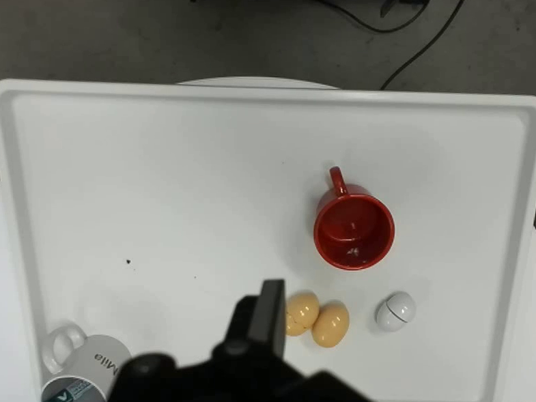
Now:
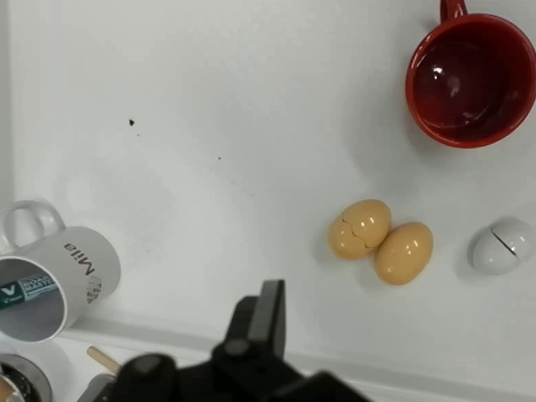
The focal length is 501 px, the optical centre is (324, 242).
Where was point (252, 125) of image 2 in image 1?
[216, 254]
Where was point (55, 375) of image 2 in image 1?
out of view
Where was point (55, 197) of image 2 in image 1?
[77, 317]
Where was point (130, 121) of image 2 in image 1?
[127, 261]
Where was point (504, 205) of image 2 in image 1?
[393, 283]
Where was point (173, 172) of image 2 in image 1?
[163, 291]
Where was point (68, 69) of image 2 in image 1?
[76, 233]
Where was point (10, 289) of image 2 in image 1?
[63, 396]
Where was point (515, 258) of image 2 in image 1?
[403, 321]
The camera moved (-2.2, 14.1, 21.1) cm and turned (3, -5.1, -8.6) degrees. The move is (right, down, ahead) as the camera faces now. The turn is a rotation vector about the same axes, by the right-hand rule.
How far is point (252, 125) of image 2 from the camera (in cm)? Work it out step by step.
Same point in image 1: (216, 254)
Lens distortion: small
Corrected for the turn = (216, 254) rotated by (-3, 5.1, 8.6) degrees = (259, 267)
Disparity in y = 267 - 125 = 142 px
Pixels from centre = 267 - 242 = 25 px
Depth = (focal length * move down - pixels from centre * move ahead) / disparity = (501 * 14.1 - 25 * 21.1) / 142 = (7064.1 - 527.5) / 142 = 6536.6 / 142 = 46.0 cm
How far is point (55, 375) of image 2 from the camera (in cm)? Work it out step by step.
Same point in image 1: out of view, so can't triangulate
Depth ~ 58.9 cm
